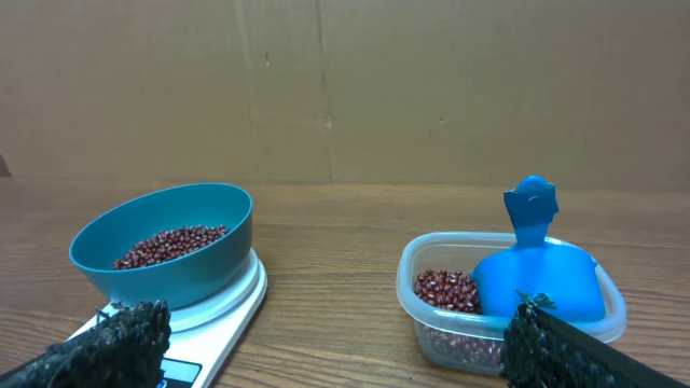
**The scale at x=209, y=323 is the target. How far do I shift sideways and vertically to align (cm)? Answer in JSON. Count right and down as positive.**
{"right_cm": -12.2, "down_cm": 17.0}

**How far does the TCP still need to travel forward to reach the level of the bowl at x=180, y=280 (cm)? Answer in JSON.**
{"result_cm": 16.1}

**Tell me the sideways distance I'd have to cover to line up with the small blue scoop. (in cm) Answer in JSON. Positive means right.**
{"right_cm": 14.0}

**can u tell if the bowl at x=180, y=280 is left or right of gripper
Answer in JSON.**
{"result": "left"}

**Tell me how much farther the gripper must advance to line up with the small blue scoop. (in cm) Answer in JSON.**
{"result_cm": 12.4}

